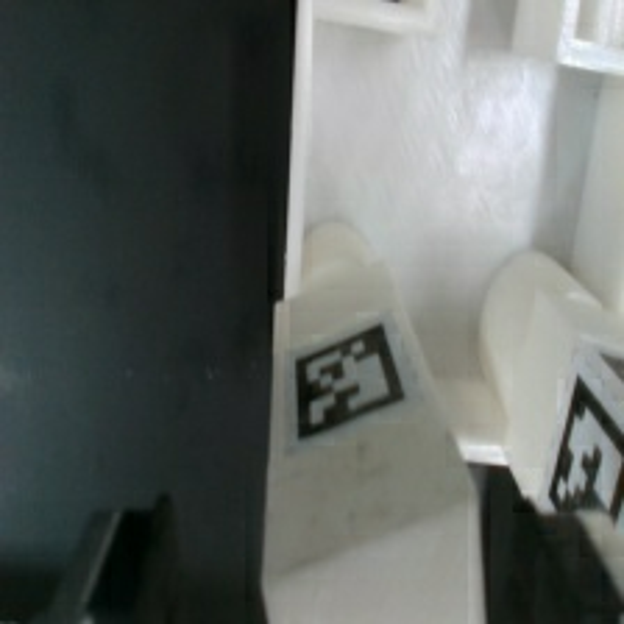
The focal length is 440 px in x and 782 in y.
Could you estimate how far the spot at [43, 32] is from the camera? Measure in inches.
5.2 in
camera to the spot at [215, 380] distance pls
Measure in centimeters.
15.7 cm
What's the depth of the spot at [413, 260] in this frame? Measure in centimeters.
15.2 cm
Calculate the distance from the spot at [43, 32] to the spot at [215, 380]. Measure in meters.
0.080 m
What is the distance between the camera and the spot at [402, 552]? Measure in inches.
2.4 in
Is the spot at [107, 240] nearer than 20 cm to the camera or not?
yes
